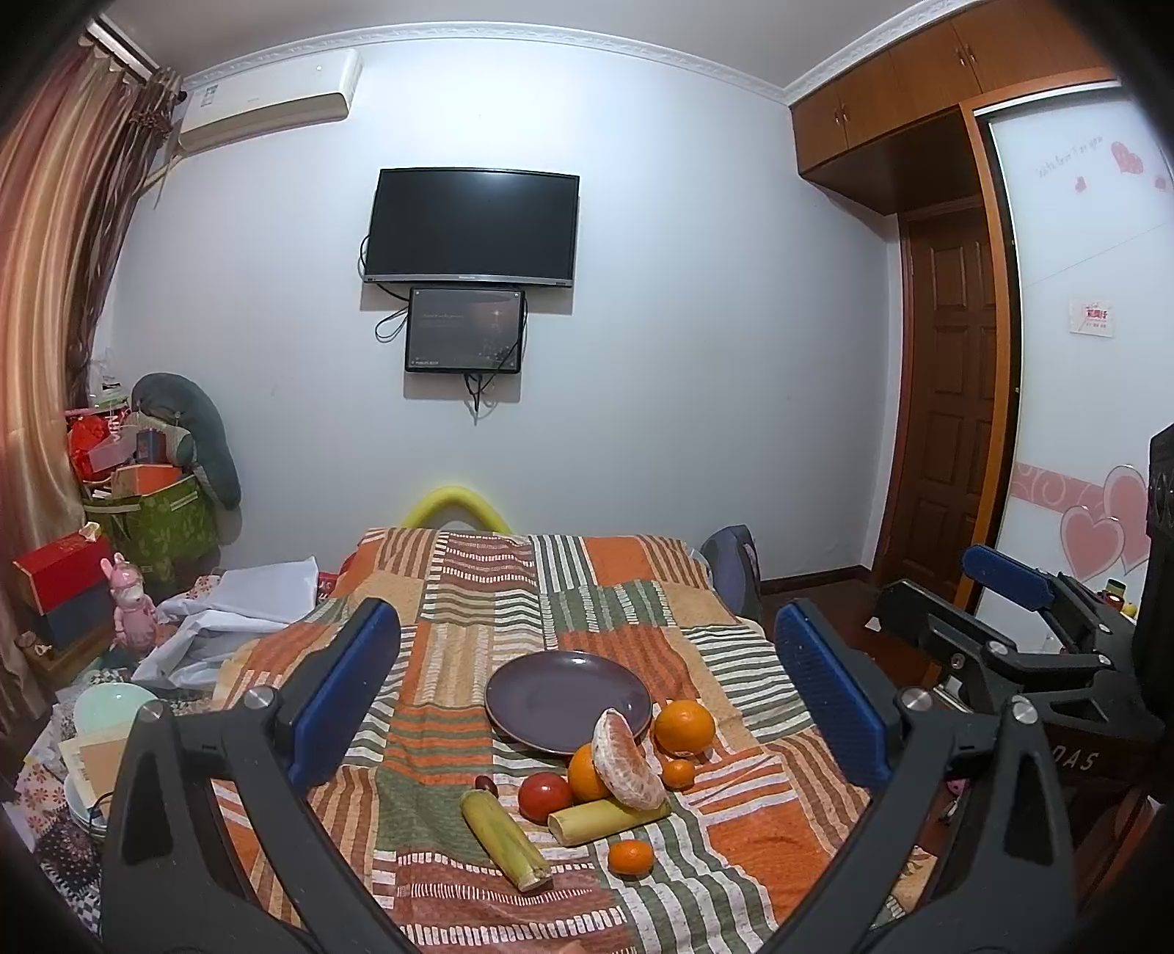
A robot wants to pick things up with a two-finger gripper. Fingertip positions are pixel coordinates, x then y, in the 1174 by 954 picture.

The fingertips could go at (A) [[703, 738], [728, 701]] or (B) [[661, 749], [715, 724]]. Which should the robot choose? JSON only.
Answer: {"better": "B", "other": "finger_hits_object"}

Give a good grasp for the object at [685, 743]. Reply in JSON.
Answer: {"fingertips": [[655, 713], [715, 752]]}

